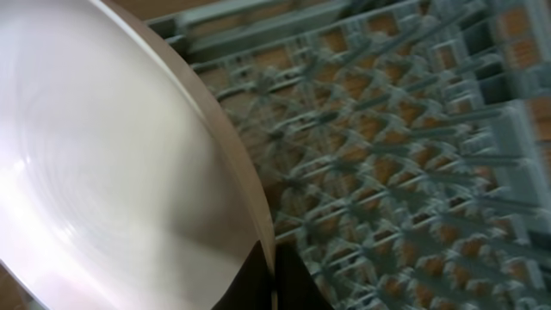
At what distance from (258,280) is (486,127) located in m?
0.40

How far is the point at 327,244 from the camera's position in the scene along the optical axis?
0.32 metres

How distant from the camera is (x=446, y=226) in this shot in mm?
341

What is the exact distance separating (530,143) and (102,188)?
415 millimetres

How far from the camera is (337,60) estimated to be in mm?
326

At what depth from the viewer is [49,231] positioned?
0.478 feet

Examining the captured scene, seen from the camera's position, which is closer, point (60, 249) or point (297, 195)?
point (60, 249)

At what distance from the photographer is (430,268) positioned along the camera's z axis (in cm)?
33.5

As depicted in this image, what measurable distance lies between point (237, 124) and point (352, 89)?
14.2cm

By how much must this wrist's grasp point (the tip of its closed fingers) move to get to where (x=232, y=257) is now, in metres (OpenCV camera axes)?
(-0.018, 0.011, 0.028)

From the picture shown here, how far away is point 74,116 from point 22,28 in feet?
0.11

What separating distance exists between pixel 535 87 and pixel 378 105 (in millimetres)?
156

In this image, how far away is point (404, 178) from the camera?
33.5 centimetres

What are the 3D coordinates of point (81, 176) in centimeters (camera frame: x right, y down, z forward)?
(-8.9, 1.0, 12.9)

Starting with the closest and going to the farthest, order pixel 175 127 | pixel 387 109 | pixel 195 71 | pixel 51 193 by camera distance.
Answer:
pixel 175 127, pixel 51 193, pixel 195 71, pixel 387 109

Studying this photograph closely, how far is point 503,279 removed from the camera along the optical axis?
349 mm

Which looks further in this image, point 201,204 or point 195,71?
point 195,71

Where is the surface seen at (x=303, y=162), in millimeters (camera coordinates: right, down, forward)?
(34, 10, 318)

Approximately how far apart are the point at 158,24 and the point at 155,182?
5.76 inches

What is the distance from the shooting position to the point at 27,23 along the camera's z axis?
99 millimetres

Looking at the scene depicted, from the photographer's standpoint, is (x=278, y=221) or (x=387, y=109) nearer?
(x=278, y=221)

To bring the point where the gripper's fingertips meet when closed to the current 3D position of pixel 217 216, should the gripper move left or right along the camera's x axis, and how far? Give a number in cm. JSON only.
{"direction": "left", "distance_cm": 2.3}

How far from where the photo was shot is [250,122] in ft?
1.02

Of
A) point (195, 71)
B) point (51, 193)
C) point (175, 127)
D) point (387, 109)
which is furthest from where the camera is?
point (387, 109)

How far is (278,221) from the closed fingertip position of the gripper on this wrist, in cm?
21.8

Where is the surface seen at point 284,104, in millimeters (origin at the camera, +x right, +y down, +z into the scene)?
(13, -56, 316)

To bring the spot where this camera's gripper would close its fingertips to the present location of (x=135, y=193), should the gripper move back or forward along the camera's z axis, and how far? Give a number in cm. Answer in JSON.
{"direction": "forward", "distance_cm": 3.2}
